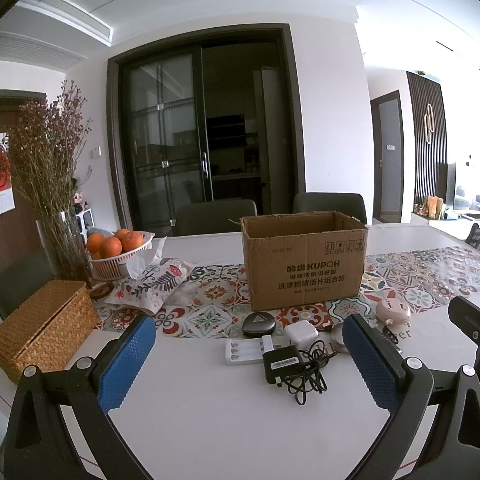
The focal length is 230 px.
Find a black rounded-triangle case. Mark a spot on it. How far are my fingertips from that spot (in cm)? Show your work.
Where the fingertips would meet: pixel (248, 310), depth ≈ 13.1 cm
Black rounded-triangle case: pixel (259, 324), depth ≈ 36.3 cm
Forward = object depth − fingertip depth = 36.3 − 13.1 = 23.2 cm
Right of the fingertips ≈ 1.7 cm
Down from the fingertips ≈ 8.7 cm
Straight-line distance = √(forward² + right² + down²) = √(23.2² + 1.7² + 8.7²) = 24.8 cm
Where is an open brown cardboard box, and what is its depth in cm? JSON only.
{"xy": [305, 266], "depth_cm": 39.6}
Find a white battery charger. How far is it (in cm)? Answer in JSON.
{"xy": [248, 350], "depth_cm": 33.4}
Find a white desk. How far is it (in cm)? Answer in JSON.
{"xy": [214, 424], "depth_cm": 22.0}
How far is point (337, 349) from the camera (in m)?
0.313
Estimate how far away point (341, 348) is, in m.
0.307
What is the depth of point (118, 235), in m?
0.624
